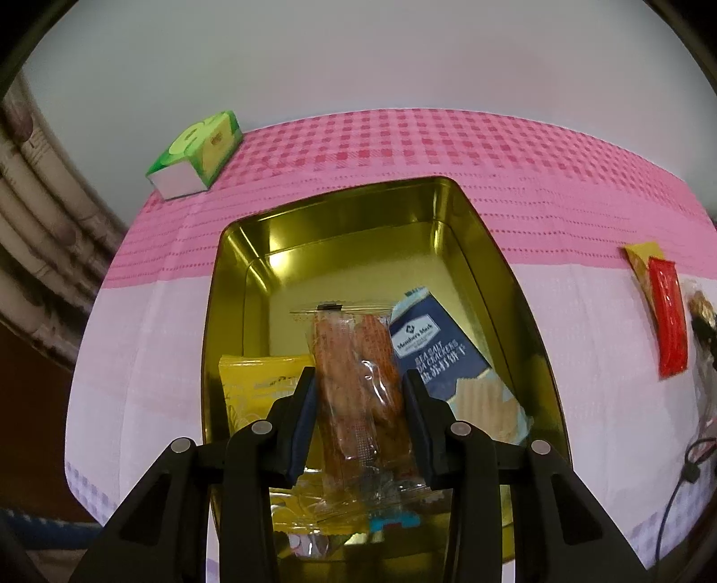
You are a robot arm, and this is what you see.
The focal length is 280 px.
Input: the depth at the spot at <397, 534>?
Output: 11.6 centimetres
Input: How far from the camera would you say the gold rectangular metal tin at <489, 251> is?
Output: 15.2 centimetres
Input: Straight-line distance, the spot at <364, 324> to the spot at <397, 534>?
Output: 12.4 centimetres
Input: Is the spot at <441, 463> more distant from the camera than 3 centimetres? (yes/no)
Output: yes
